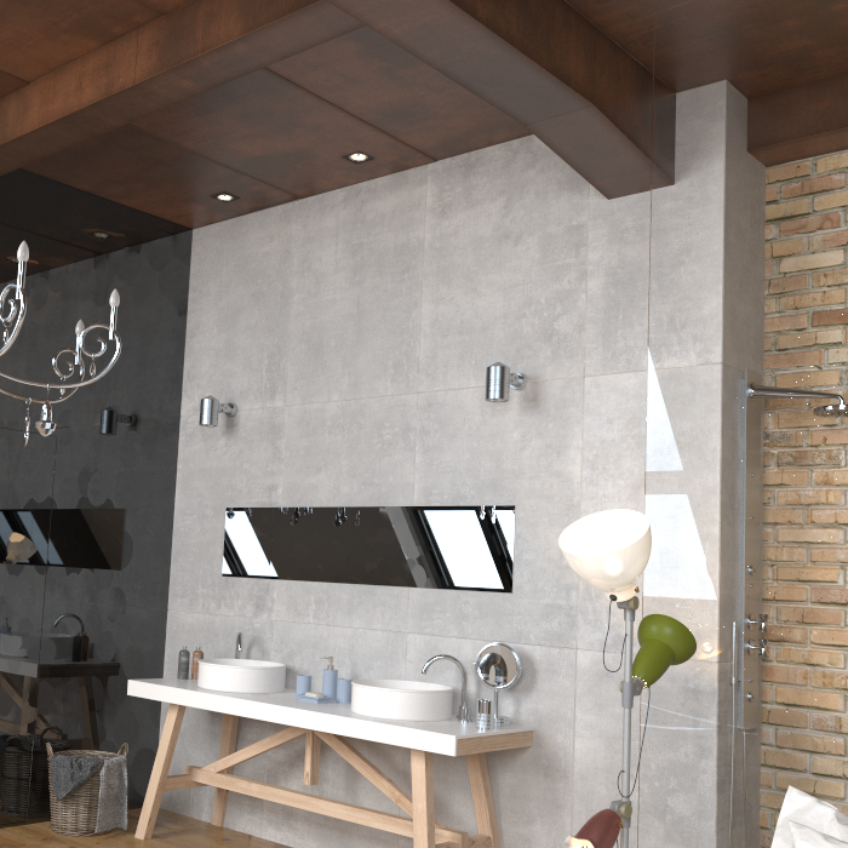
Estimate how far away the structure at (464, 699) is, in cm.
463.3
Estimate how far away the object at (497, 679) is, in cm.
450.1
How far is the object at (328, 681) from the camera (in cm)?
507.2
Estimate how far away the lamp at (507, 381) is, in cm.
463.9
